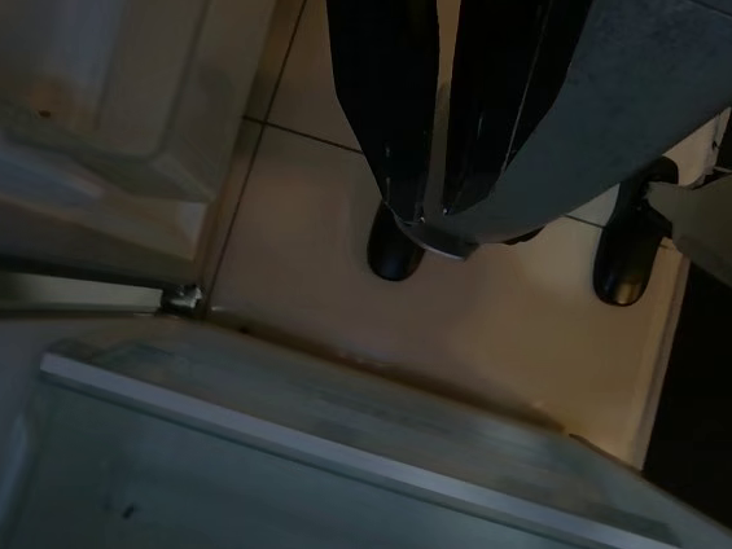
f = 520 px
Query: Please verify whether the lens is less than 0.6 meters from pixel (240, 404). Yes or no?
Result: Yes
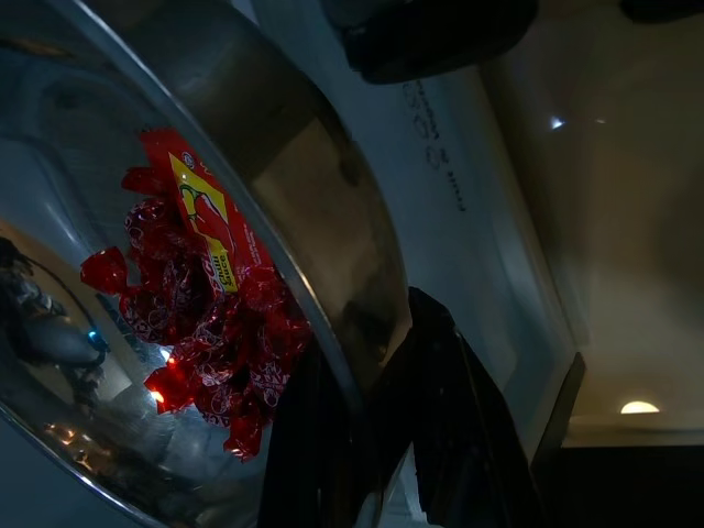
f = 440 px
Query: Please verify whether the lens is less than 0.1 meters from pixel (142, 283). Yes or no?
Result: No
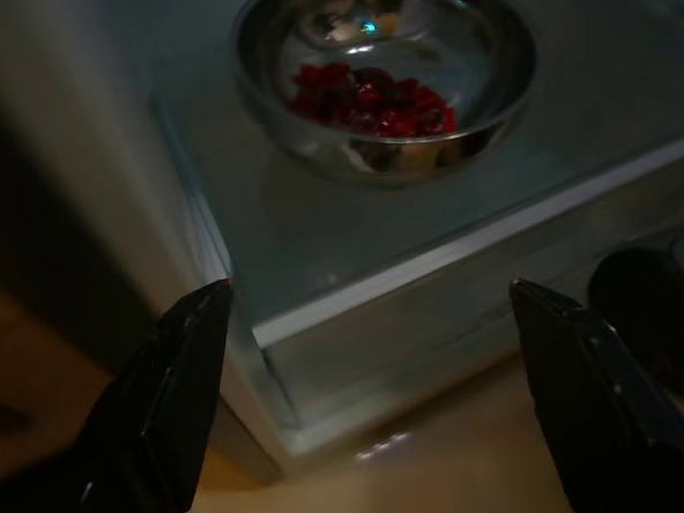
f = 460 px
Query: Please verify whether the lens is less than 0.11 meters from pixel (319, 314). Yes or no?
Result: No
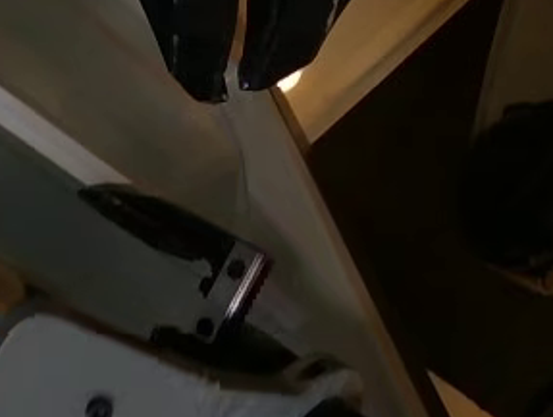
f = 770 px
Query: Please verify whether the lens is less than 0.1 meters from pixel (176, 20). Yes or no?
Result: Yes
